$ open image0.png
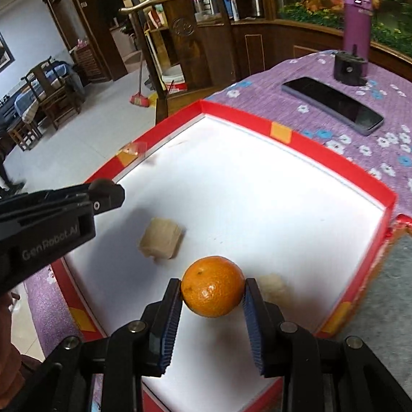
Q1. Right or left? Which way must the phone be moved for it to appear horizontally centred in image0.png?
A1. left

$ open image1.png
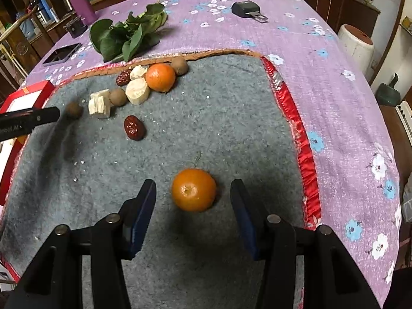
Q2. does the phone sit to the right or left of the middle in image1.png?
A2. left

